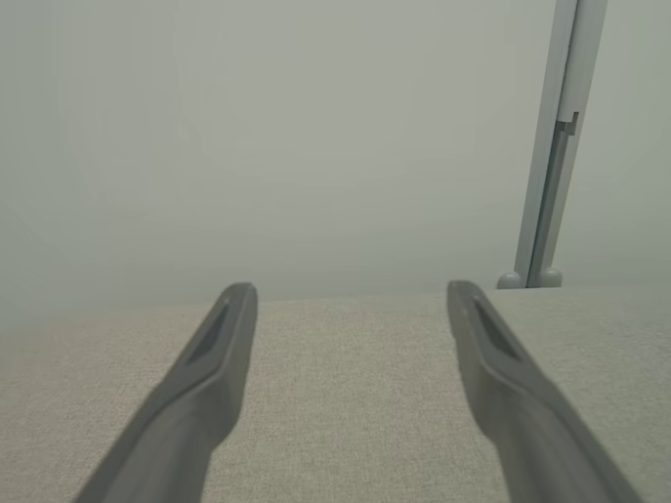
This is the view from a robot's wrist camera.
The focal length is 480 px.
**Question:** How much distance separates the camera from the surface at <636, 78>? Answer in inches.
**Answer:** 27.1 in

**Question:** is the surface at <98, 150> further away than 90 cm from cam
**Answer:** no

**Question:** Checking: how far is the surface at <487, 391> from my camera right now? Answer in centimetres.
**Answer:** 8.1 cm

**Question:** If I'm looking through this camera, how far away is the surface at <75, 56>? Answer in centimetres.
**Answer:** 62.5 cm

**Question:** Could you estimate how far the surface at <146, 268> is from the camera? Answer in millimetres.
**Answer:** 746 mm

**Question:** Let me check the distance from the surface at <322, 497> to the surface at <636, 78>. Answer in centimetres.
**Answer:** 74.3 cm

